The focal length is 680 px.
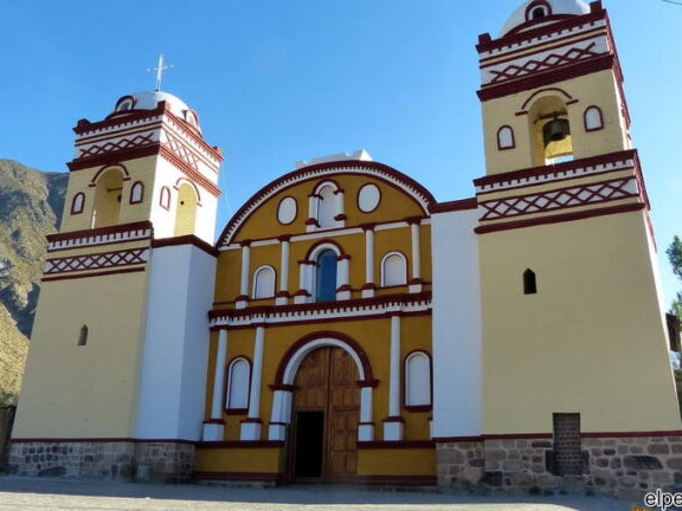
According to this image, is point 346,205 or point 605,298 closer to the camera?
point 605,298

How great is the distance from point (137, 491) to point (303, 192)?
795 cm

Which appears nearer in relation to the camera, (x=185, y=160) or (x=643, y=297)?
(x=643, y=297)

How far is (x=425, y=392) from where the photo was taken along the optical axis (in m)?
13.8

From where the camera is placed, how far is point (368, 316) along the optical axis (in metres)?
14.8

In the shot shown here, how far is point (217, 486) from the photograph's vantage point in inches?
567

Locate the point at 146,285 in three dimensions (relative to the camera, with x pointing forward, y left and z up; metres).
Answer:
(16.24, 4.59, -0.71)

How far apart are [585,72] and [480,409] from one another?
23.5 feet

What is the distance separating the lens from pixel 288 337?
15.5 meters

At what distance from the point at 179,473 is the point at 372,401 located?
14.7 ft

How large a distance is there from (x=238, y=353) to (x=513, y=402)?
676 cm

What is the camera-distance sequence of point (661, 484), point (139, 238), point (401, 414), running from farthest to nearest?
point (139, 238) → point (401, 414) → point (661, 484)

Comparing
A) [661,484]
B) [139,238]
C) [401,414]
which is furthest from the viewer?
[139,238]

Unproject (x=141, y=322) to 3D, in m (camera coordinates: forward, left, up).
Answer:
(15.84, 4.59, -1.54)

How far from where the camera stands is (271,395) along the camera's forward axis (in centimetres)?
1521

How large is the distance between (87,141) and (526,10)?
11776 millimetres

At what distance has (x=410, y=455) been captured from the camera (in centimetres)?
1336

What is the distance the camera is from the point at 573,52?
14.0 m

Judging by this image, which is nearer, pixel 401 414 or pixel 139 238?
pixel 401 414

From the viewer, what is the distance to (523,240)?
12910 mm

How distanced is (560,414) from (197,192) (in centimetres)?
1163

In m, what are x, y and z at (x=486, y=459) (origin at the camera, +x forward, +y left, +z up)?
(11.87, -2.57, -3.61)

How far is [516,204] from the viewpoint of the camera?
43.5ft
